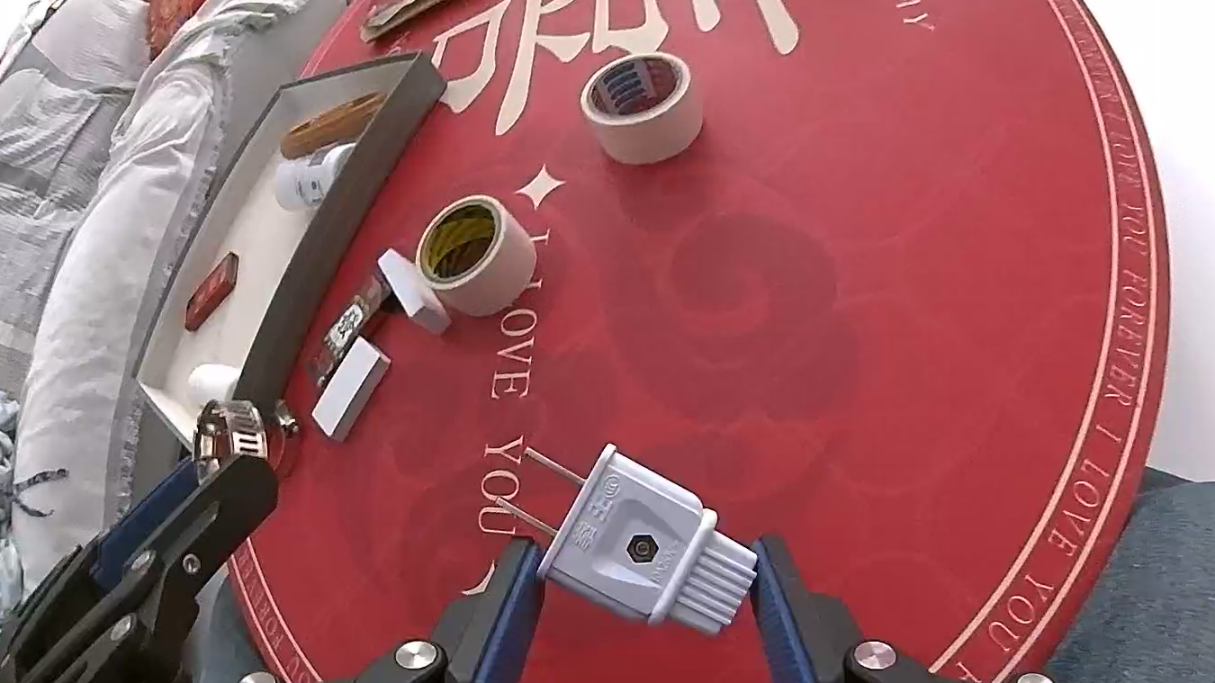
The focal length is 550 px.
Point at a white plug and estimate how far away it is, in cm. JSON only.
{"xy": [638, 544], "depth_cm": 11.1}
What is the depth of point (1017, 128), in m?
0.199
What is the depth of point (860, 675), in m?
0.071
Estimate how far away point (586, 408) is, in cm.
22.0
